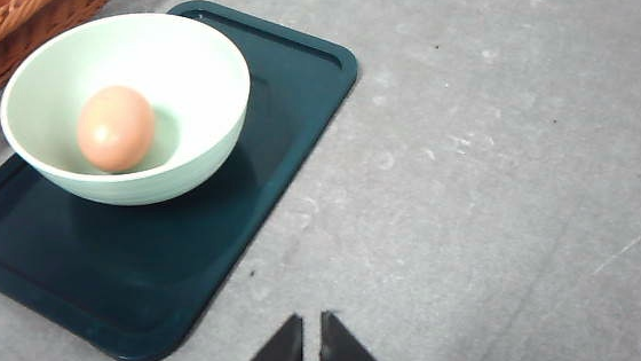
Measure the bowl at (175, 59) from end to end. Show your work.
Real size ≈ 13.0 cm
Endpoints: (0, 109), (245, 109)
Size in pixels = 245 − 0 = 245 px
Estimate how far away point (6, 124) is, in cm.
27.4
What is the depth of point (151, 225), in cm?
31.0
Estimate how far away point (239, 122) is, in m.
0.291
